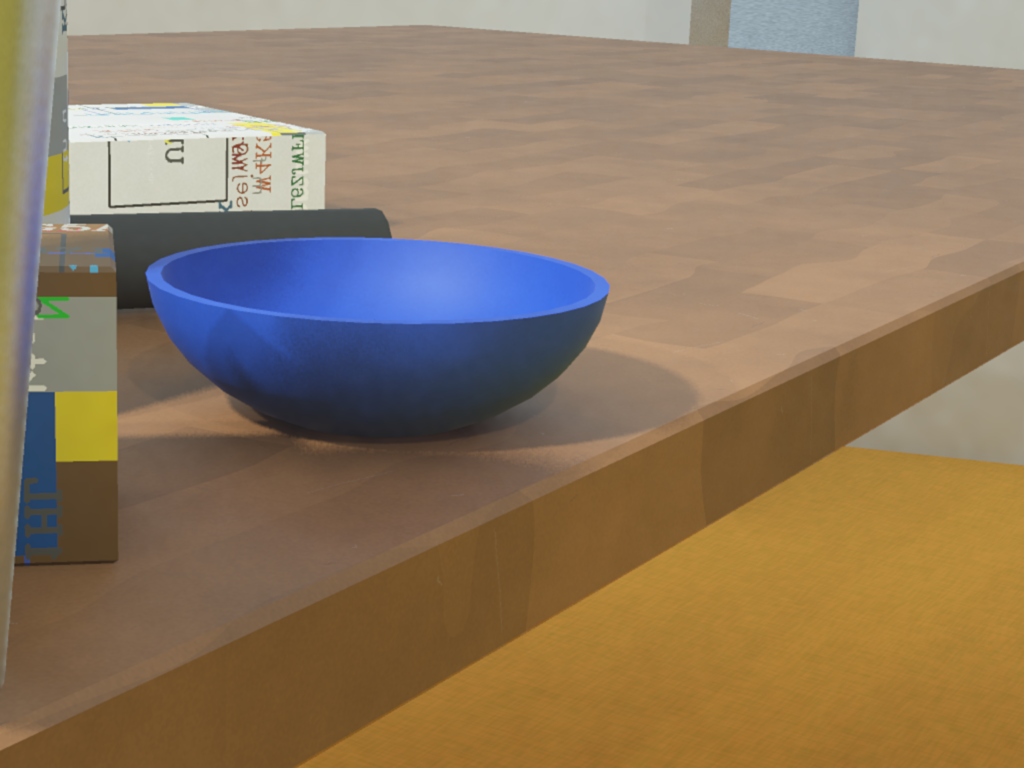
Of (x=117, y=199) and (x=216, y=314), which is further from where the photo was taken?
(x=117, y=199)

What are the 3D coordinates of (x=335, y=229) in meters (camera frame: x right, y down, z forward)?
(-0.047, -0.042, 0.491)

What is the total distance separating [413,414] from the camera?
1.167ft

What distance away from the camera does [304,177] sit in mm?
585

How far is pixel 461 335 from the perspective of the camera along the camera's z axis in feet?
1.125

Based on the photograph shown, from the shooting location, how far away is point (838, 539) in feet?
7.988

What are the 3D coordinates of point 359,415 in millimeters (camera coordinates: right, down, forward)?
(-30, 6, 355)

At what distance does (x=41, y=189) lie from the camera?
8.95 inches

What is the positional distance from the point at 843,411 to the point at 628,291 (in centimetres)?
8.4

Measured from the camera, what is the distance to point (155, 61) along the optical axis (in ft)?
4.395

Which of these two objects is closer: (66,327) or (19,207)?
(19,207)

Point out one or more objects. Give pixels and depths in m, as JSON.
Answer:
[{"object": "bowl", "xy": [376, 356], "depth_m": 0.341}]

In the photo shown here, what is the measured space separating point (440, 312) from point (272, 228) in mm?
79

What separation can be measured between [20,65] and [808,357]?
0.933 ft

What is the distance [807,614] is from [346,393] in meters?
1.865

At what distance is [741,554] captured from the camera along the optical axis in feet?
7.732

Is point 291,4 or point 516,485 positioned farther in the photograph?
point 291,4

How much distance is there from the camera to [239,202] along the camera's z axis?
1.878 feet
